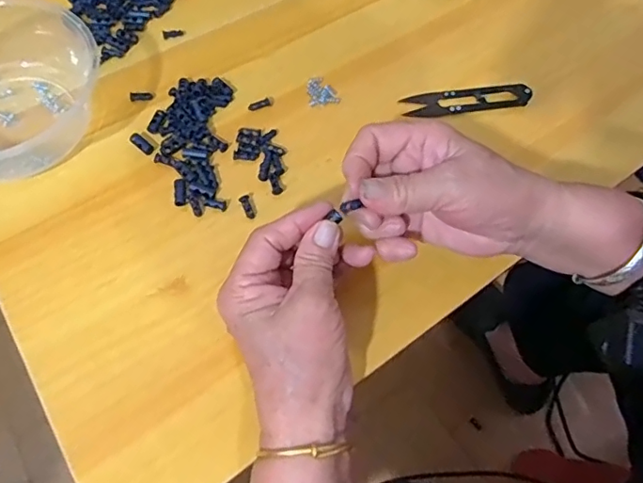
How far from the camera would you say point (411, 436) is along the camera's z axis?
0.776 metres

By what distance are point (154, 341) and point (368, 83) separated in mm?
246

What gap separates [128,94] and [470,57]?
11.05 inches

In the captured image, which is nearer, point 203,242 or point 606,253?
point 606,253

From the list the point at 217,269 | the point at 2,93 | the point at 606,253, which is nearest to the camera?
the point at 606,253

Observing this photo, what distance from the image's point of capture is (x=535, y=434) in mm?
765

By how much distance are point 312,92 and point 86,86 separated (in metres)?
0.171

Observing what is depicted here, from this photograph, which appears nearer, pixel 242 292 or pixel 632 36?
pixel 242 292

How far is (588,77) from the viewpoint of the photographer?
44.0cm

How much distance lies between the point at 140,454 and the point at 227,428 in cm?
4.7

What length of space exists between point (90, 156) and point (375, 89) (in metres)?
0.218

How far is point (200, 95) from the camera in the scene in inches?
15.10

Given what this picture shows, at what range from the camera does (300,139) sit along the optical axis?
38.3cm

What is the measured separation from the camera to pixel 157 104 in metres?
0.382

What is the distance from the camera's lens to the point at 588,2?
1.561ft

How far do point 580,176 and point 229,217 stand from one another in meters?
0.252

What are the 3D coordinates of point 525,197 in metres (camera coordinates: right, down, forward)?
(0.105, -0.024, 0.278)

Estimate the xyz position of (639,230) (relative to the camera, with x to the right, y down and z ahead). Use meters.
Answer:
(0.168, -0.008, 0.291)

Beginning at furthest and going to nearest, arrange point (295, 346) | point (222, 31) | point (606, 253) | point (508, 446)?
1. point (508, 446)
2. point (222, 31)
3. point (606, 253)
4. point (295, 346)

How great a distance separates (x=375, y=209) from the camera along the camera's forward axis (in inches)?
11.20

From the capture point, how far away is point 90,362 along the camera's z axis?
1.000 feet

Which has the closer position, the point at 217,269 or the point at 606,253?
the point at 606,253

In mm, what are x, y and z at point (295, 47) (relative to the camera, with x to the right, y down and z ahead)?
(-22, -158, 416)
